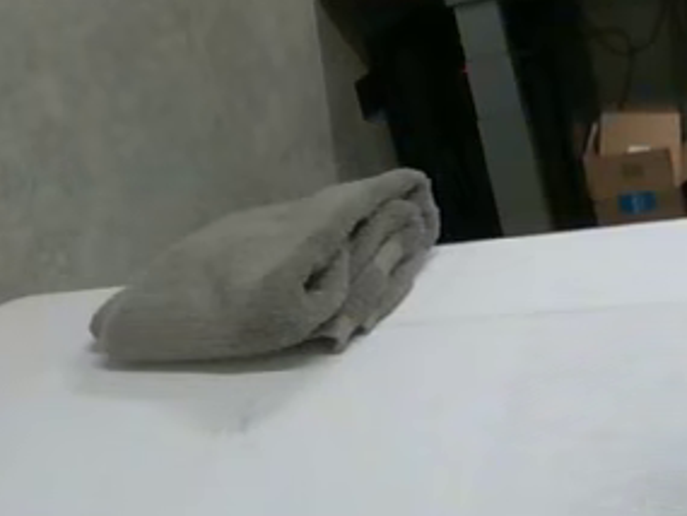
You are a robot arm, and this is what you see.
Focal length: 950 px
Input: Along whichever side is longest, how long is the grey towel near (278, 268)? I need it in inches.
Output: 10.1 inches
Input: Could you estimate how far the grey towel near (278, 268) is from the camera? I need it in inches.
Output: 23.5 inches
